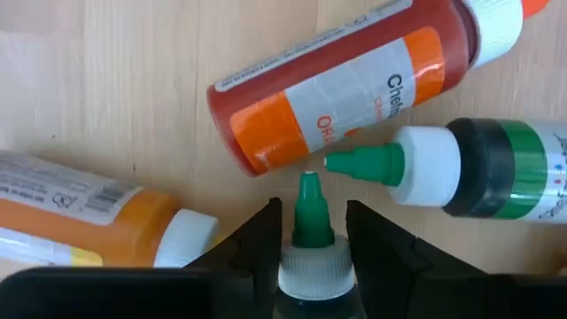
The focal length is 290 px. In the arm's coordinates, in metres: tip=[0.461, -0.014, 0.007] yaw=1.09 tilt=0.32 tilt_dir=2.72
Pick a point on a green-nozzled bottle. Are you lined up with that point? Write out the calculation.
Green-nozzled bottle: at (309, 221)
Spot straight below the gripper: (312, 212)
Error right in the image: about -0.002 m
Error up in the image: about -0.001 m
Image right, in the arm's axes = (cos(yaw), sin(yaw)) = (cos(1.09), sin(1.09)) = (0.462, 0.887)
Image up, in the arm's axes = (-sin(yaw), cos(yaw)) = (-0.887, 0.462)
Move = error right * image right + error up * image up = -0.002 * (0.462, 0.887) + (-0.001) * (-0.887, 0.462) = (0.000, -0.002) m
Target = tip + move = (0.461, -0.014) + (0.000, -0.002) = (0.461, -0.016) m
Distance to move = sqrt(0.000^2 + (-0.002)^2) = 0.002 m
Lined up (within 0.02 m)? 0.002 < 0.02, so yes
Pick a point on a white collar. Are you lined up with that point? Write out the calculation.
White collar: at (426, 167)
Spot straight below the gripper: (312, 212)
Error right in the image: about 0.034 m
Error up in the image: about 0.018 m
Image right, in the arm's axes = (cos(yaw), sin(yaw)) = (cos(1.09), sin(1.09)) = (0.462, 0.887)
Image up, in the arm's axes = (-sin(yaw), cos(yaw)) = (-0.887, 0.462)
Move = error right * image right + error up * image up = 0.034 * (0.462, 0.887) + 0.018 * (-0.887, 0.462) = (0.000, 0.038) m
Target = tip + move = (0.461, -0.014) + (0.000, 0.038) = (0.461, 0.024) m
Distance to move = sqrt(0.000^2 + 0.038^2) = 0.038 m
Lined up (within 0.02 m)? 0.038 >= 0.02, so no
